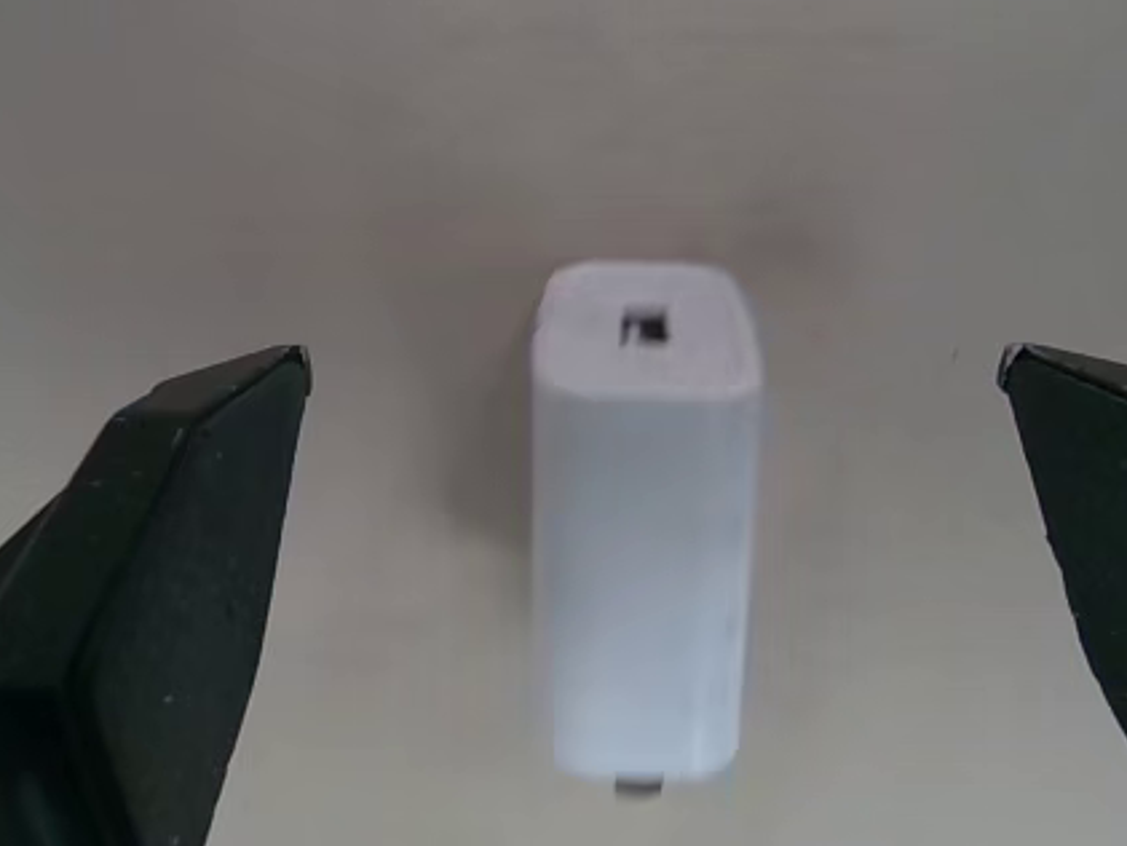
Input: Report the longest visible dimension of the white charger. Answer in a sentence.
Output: It comes to about 58 mm.
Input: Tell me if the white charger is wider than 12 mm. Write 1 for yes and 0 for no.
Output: 1
